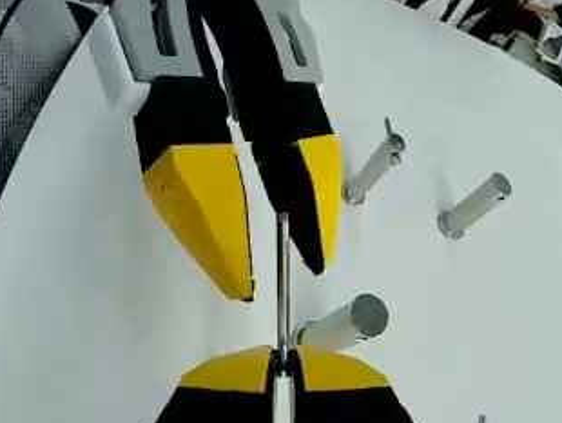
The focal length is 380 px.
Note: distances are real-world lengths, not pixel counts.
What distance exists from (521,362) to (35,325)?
0.33m

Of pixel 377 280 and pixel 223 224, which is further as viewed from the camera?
pixel 377 280

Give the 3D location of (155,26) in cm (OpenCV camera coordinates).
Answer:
(-3.8, -5.6, 10.4)

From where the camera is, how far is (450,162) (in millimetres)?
329

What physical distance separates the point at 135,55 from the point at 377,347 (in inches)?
7.98

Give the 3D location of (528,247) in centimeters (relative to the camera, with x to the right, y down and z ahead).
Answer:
(23.5, 3.9, 31.1)

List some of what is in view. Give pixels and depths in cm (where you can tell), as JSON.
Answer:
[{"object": "metal pin", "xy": [347, 324], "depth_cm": 15.8}, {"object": "cotter pin", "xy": [280, 300]}]

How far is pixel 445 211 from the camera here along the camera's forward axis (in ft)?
0.96

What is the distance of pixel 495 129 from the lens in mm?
392

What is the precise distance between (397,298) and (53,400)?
211mm

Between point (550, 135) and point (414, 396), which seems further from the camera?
point (550, 135)

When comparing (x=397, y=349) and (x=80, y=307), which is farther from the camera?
(x=397, y=349)

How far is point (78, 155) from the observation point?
0.22 meters

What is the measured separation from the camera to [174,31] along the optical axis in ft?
0.34

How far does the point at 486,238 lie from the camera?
296mm

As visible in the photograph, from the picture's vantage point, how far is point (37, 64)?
0.759 feet

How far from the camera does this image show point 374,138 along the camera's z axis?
0.31 meters

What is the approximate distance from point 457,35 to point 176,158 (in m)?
0.56
